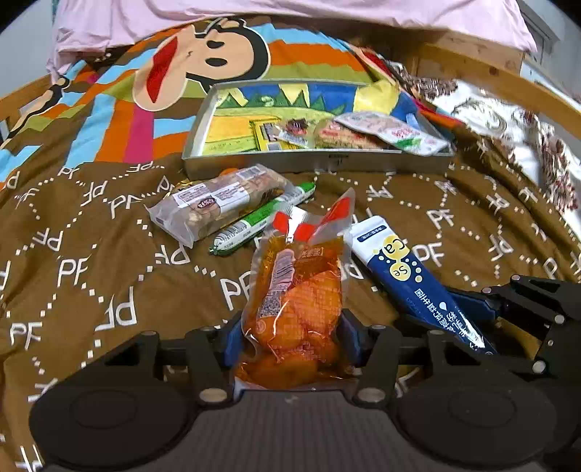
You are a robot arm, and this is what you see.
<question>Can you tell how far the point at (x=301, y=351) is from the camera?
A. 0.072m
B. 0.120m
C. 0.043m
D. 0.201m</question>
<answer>B</answer>
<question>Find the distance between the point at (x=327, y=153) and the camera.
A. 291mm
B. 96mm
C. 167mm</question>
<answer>A</answer>
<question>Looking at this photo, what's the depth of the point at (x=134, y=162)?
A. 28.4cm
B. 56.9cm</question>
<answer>A</answer>
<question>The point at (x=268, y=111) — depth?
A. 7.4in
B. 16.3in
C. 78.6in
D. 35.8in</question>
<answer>B</answer>
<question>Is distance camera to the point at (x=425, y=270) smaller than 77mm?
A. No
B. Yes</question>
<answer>A</answer>
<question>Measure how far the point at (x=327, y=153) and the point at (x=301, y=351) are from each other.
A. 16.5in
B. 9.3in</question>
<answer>B</answer>
